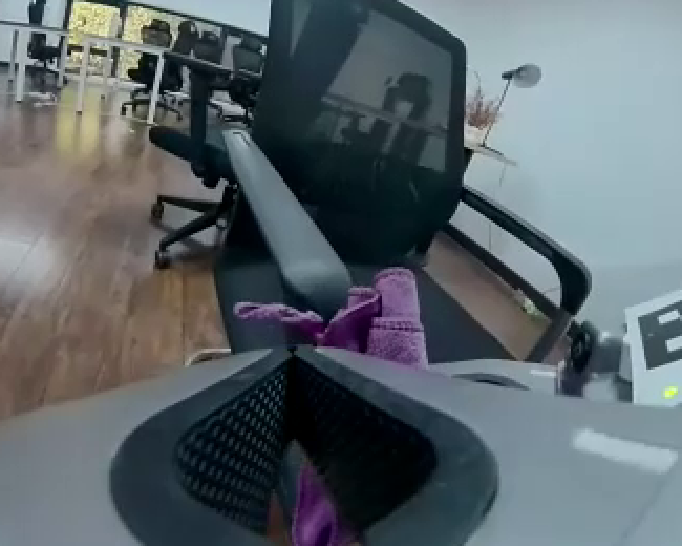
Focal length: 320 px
**Question:** How far does the point at [19, 355] lie from the point of view of this shot?
Options: 1.9 ft | 3.8 ft | 0.9 ft
**Answer:** 1.9 ft

**Question:** Which of the point at [30, 61] or the point at [569, 160] is the shorter distance from the camera?
Options: the point at [569, 160] | the point at [30, 61]
**Answer:** the point at [569, 160]

**Question:** Quick sanity check: the point at [506, 108] more than 10 ft out from the camera?
Options: Yes | No
**Answer:** No

**Question:** How far is the point at [74, 173] from me, looking through this camera?
Options: 2.5 ft | 0.9 ft | 1.5 ft | 4.2 ft
**Answer:** 4.2 ft

**Question:** How far does the camera sit from the point at [477, 124]?
Options: 2.4 ft | 1.2 ft | 4.7 ft
**Answer:** 4.7 ft

**Question:** How far away from the viewer does the point at [506, 286] sit?
Options: 7.0 ft | 29.9 ft | 61.6 ft | 14.5 ft
**Answer:** 7.0 ft

